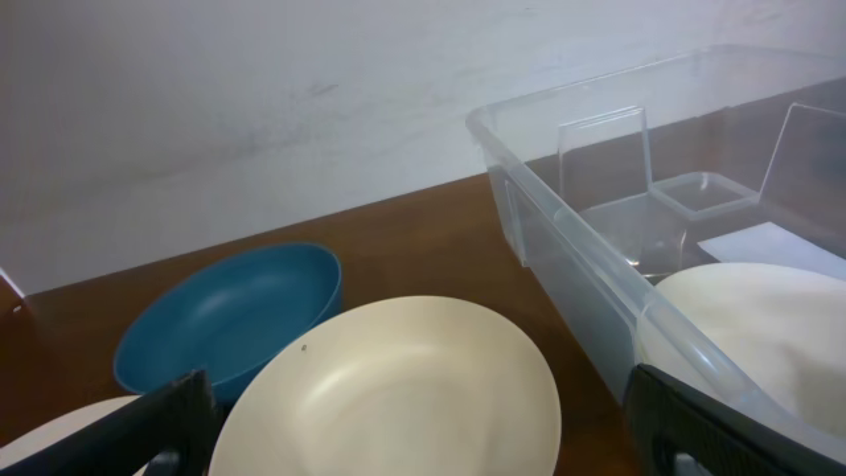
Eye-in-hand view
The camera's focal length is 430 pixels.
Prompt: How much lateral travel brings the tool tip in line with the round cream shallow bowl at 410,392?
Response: 1.0cm to the left

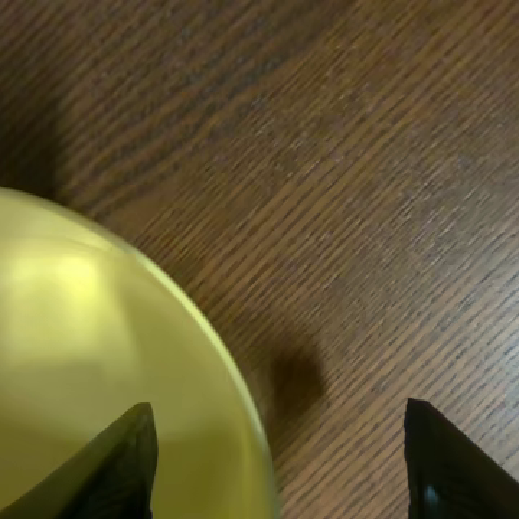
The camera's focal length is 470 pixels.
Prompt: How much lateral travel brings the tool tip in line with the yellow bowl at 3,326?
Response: 7.2cm to the left

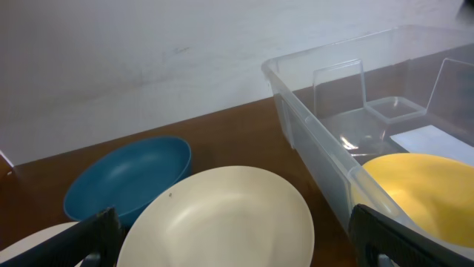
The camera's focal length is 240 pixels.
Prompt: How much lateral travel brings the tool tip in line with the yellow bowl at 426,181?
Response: 20.0cm to the right

